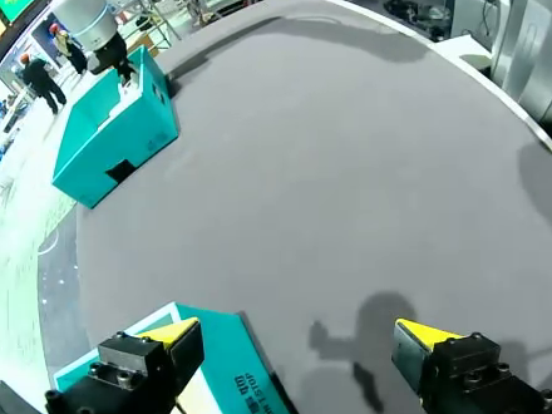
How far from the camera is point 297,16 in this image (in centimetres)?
68.5

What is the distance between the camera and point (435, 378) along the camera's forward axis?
0.200 feet

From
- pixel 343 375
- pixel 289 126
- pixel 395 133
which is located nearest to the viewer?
pixel 343 375

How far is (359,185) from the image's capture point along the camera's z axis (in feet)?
1.206

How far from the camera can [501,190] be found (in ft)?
0.963

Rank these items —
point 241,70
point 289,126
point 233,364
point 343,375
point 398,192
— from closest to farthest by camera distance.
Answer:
1. point 233,364
2. point 343,375
3. point 398,192
4. point 289,126
5. point 241,70

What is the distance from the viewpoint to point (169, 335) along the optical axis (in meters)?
0.090

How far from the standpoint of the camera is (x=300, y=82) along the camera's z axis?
509 millimetres

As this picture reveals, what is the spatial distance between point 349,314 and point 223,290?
0.576ft

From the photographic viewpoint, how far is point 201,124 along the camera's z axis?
53.5 centimetres

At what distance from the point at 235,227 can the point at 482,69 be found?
1.025m

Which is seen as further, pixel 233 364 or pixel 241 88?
pixel 241 88

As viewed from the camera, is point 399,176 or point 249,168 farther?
point 249,168

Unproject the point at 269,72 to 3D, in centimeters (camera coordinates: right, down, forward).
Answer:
(-2.4, -31.0, 55.7)

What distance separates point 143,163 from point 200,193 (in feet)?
0.687

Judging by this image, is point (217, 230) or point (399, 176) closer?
point (399, 176)

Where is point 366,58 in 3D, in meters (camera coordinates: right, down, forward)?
(0.188, -0.335, 0.498)

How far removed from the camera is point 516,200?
0.913ft

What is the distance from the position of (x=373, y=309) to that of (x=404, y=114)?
325mm

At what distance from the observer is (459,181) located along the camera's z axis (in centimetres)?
32.2

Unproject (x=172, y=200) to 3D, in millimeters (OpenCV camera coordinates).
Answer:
(-191, -15, 465)

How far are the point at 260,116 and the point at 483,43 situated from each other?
107.7cm

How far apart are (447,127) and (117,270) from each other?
0.653 metres
